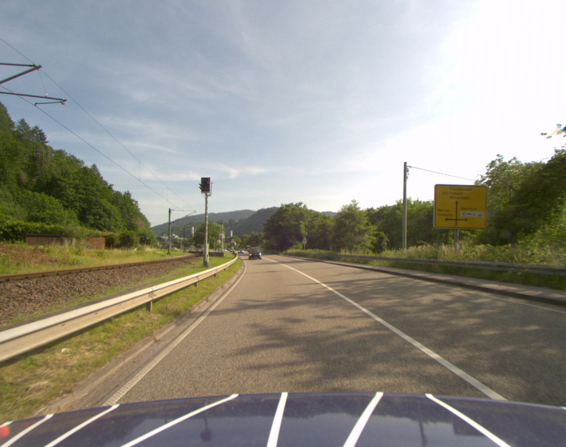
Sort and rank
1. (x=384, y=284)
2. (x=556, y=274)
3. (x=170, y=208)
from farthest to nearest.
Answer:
(x=170, y=208) → (x=384, y=284) → (x=556, y=274)

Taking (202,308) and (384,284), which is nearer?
(202,308)

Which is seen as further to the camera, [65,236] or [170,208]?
[170,208]

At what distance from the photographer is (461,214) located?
1438cm

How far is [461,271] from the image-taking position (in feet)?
38.4

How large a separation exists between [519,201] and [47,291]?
2396cm

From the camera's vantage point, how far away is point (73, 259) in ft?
66.4

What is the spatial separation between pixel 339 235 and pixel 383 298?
25.8 m

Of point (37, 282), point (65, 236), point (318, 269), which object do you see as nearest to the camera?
point (37, 282)

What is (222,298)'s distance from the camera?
391 inches

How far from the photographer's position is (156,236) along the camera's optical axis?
56.9 m

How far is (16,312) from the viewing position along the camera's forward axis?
6.10 metres

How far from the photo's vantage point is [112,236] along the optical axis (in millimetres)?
44332

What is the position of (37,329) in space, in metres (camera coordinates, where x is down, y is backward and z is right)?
(1.86, -4.77, -4.28)

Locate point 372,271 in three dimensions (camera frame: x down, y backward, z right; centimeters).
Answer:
(287, -1628, 531)

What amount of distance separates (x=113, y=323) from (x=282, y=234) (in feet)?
221

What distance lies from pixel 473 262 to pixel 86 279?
48.2 ft

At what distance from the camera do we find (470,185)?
14543 millimetres

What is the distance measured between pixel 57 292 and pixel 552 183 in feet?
81.6

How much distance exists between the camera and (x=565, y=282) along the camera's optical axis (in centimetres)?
739

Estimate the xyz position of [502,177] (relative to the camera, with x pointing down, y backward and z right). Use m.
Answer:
(-3.11, -19.94, 15.35)

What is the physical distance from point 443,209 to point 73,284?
16035mm
